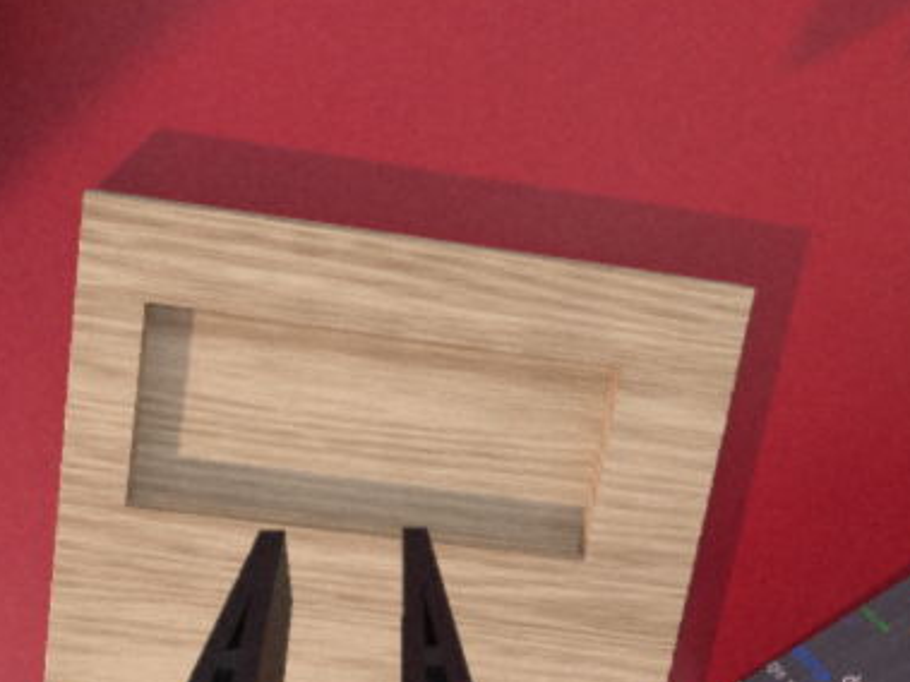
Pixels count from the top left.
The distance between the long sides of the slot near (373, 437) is 41 millimetres.
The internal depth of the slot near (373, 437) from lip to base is 6 millimetres.
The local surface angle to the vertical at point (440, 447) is 90 degrees.
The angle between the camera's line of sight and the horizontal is 78 degrees.
